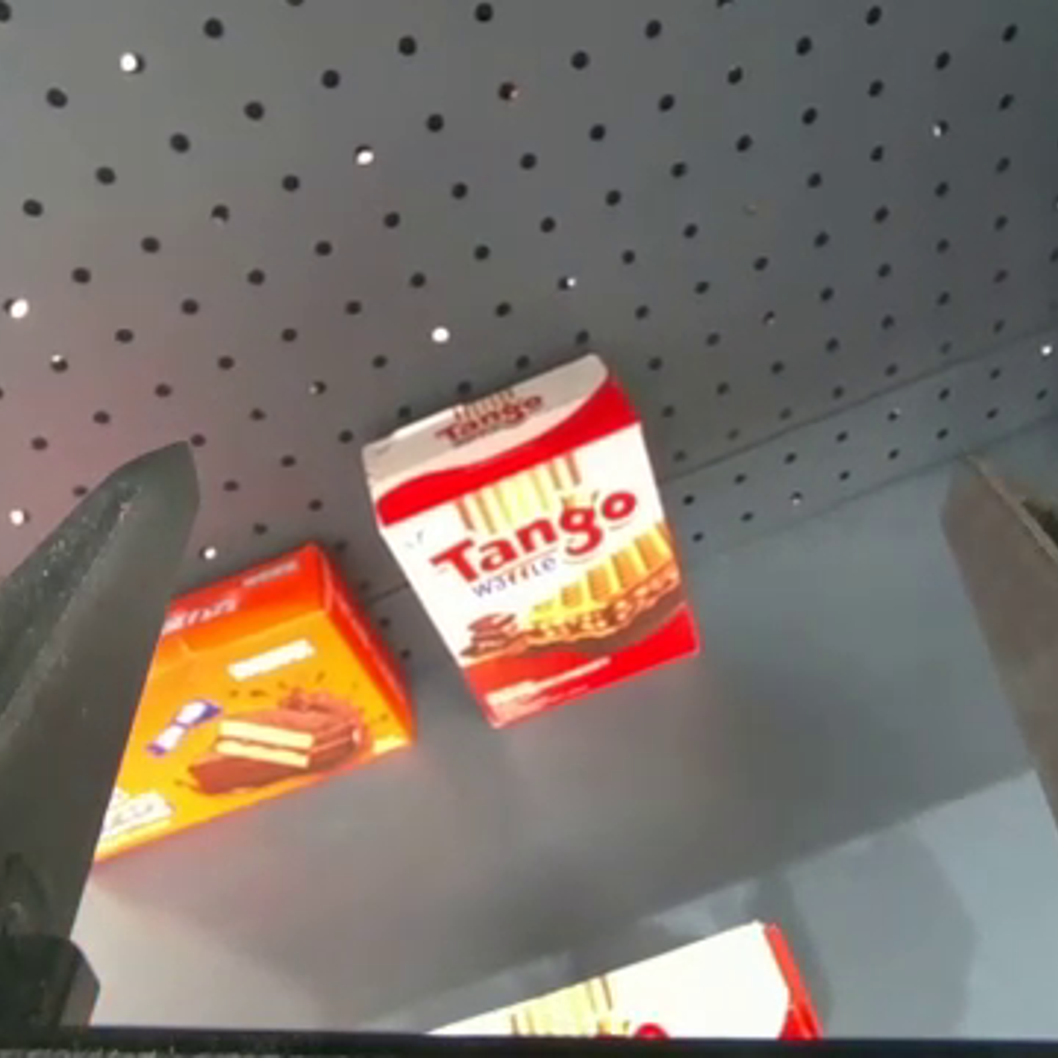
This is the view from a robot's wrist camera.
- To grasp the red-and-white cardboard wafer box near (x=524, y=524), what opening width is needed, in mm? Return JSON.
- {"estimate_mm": 87}
